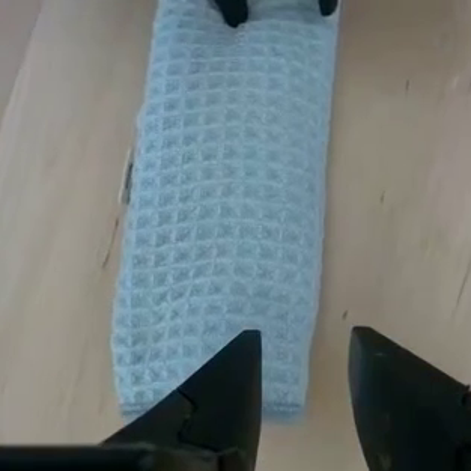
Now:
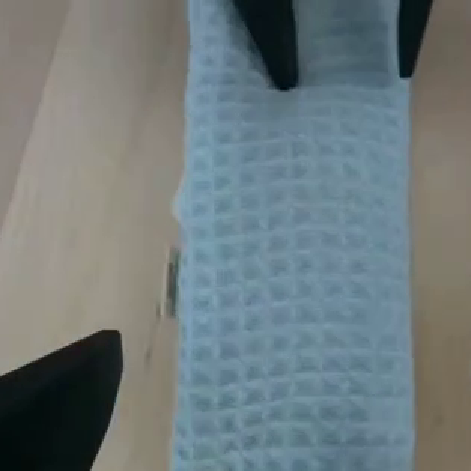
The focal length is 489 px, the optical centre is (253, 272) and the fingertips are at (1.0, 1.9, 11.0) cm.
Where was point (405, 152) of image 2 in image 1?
[329, 78]
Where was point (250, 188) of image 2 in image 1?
[193, 93]
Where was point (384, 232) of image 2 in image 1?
[301, 132]
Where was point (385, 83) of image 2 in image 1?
[313, 20]
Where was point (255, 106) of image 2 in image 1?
[207, 33]
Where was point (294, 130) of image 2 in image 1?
[235, 52]
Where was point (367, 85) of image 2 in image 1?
[298, 20]
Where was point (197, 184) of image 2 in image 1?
[153, 90]
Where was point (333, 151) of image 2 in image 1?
[262, 68]
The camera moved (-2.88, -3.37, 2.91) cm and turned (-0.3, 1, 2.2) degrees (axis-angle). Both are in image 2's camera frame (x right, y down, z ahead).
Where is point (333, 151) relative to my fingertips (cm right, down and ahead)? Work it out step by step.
Match in image 1: (262, 68)
Lens distortion: small
With the camera's turn undone = (262, 68) rotated by (0.3, -1, -2.2) degrees = (246, 65)
Disparity in x = 246 − 333 = -87 px
Pixels from centre = 246 − 253 = -7 px
Depth = (focal length × move right − pixels from centre × move ahead) ÷ disparity = (489 × (-2.88) − (-7) × 2.91) ÷ (-87) = (-1408.32 − (-20.37)) ÷ (-87) = -1387.95 ÷ (-87) = 16.0 cm
Right of the camera = (x − centre x) × depth ÷ focal length = (333 − 253) × 16.0 ÷ 489 = 2.6 cm
Down from the camera = (y − centre y) × depth ÷ focal length = (151 − 272) × 16.0 ÷ 489 = -4.0 cm
From the fingertips = (right, down, depth) − fingertips = (2.6, -4.0, 16.0) − (1.0, 1.9, 11.0) = (1.6, -5.9, 5.0) cm
Would the fingertips close on that exact spot? no
